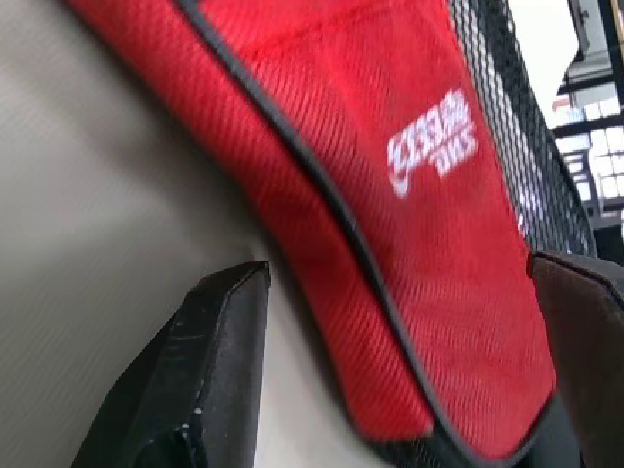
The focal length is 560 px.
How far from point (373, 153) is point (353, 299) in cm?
2.9

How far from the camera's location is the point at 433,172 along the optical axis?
13.2cm

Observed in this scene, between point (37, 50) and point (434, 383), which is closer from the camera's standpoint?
point (37, 50)

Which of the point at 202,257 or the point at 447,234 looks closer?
the point at 202,257

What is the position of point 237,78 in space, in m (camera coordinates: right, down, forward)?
(-0.011, -0.023, 0.083)

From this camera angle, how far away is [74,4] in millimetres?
80

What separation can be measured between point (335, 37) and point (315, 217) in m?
0.04

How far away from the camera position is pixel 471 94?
15.7cm

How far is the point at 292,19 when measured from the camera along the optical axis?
0.10 metres

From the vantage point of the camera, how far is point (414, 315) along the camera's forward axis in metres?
0.12

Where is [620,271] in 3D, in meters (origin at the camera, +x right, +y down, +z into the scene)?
(0.047, 0.006, 0.082)

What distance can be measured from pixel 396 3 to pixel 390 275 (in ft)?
0.21

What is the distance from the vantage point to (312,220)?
9.7cm

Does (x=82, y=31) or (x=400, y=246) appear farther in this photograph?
(x=400, y=246)

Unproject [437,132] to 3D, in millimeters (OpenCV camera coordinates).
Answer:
(31, -25, 136)

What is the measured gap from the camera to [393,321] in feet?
0.36

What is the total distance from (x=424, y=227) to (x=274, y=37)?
56mm

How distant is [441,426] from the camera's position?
11.9cm

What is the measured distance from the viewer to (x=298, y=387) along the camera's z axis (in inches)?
4.45

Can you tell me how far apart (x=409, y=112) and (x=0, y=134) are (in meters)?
0.08

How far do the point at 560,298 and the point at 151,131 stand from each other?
75 mm
